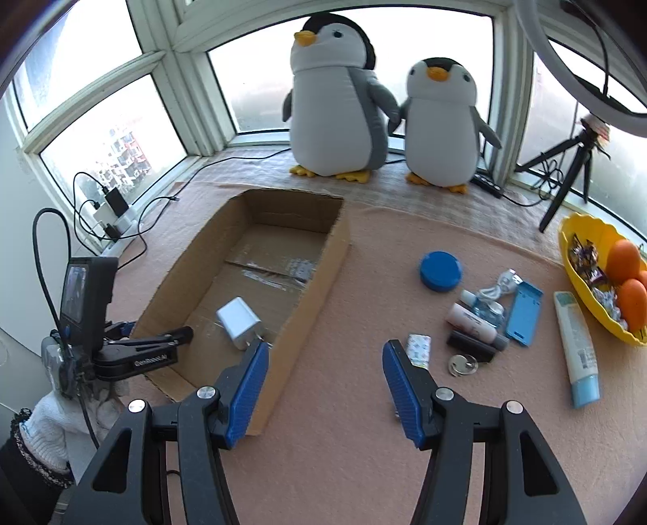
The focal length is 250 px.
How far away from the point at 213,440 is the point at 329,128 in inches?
15.81

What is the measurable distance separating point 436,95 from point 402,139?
20.1cm

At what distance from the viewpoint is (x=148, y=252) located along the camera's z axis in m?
0.396

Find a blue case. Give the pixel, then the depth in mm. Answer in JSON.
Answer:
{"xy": [523, 313], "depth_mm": 211}

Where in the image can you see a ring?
[463, 365]

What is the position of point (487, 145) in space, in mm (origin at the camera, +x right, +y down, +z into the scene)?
(294, -243, 330)

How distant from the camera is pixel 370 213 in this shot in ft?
1.115

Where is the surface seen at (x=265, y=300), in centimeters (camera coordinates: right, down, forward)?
(-6.8, 2.3, 27.9)

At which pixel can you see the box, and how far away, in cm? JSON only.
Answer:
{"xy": [323, 278], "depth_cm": 24.2}

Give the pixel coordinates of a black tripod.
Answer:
(569, 178)

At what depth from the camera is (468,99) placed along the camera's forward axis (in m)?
0.227

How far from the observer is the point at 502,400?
0.565ft

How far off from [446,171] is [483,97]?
176 millimetres

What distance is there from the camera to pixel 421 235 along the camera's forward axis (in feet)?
0.992

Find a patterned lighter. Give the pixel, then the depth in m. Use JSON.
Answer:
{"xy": [418, 351], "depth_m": 0.211}

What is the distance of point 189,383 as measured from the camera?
0.768 ft

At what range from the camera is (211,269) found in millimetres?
308

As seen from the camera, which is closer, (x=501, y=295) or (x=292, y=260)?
(x=501, y=295)

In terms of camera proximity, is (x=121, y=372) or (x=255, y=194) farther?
(x=255, y=194)

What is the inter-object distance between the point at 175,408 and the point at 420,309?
235 mm

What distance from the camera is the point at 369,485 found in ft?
0.517

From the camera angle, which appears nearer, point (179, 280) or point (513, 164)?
point (179, 280)

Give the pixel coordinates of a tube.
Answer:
(576, 347)
